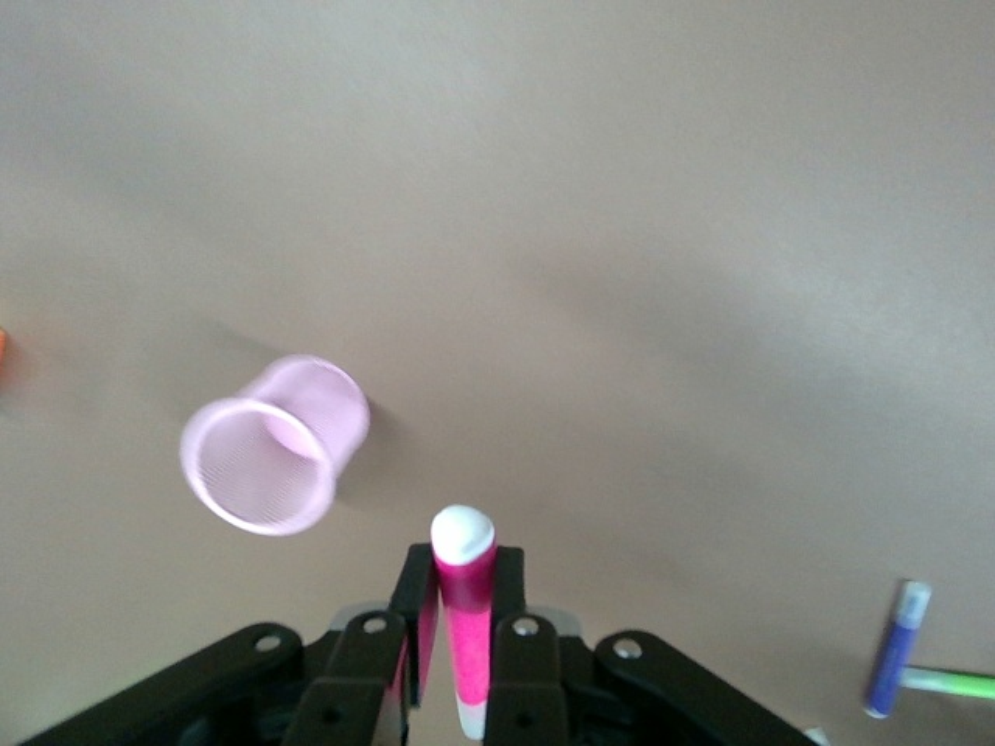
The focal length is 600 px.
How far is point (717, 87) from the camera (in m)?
0.364
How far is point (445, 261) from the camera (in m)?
0.410
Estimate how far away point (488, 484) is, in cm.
46.5
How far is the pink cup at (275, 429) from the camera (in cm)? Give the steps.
Actual span ≈ 12.6 cm
Edges: (230, 522), (312, 357)
Span in pixels = √((312 - 230)² + (522 - 357)²) = 184 px
Depth = focal length × actual span / span in pixels = 600 × 12.6 / 184 = 41.1 cm
